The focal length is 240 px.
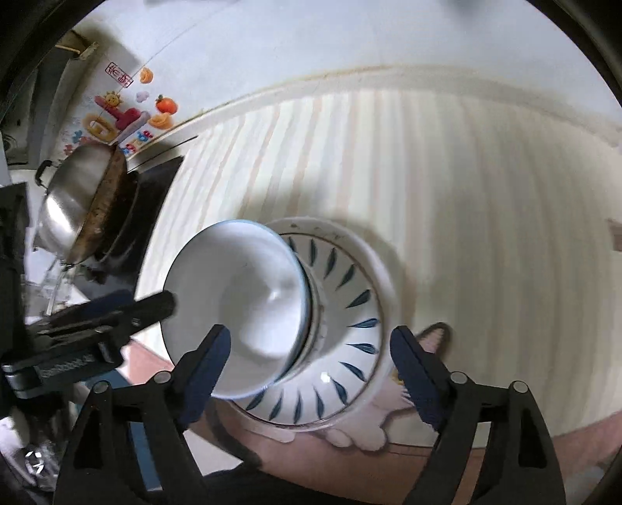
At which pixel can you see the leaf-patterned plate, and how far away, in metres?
[349,310], 0.210 metres

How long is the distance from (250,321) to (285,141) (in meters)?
0.285

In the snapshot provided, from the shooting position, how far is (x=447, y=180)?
0.766 ft

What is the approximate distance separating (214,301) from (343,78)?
374 mm

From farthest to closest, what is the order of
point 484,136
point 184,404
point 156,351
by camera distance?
point 156,351
point 484,136
point 184,404

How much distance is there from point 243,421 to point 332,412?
130mm

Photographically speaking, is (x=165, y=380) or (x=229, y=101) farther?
(x=229, y=101)

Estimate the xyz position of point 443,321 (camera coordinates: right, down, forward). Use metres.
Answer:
(0.127, 0.054, 0.198)

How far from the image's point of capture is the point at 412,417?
17.9 cm

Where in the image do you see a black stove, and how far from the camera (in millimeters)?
(151,194), 453 millimeters

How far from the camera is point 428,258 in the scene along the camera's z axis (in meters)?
0.219

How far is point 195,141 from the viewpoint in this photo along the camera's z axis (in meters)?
0.455

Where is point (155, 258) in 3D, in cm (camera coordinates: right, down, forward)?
(-28.6, -1.1, 37.8)

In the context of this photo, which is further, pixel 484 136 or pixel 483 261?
pixel 484 136

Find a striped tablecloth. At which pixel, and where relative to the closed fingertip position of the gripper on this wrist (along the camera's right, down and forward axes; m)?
[467,232], offset (0.164, -0.069, 0.082)

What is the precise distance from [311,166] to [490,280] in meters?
0.258

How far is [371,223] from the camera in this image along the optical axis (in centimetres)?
25.2

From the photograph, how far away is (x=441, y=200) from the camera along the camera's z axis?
230 millimetres

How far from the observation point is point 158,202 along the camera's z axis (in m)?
0.430

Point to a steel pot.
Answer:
(74, 202)

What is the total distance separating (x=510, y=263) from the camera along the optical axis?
0.184m
